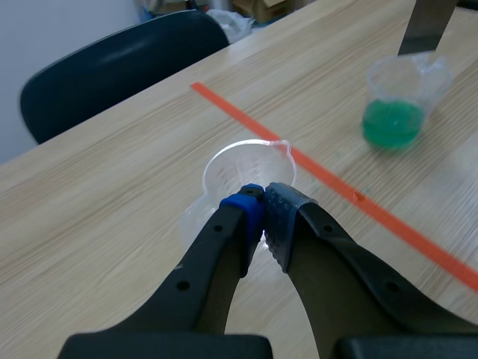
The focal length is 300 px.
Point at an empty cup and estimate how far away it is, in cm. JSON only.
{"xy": [250, 167], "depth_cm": 33.5}
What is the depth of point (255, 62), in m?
0.582
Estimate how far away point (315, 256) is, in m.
0.076
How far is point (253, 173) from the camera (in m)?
0.339
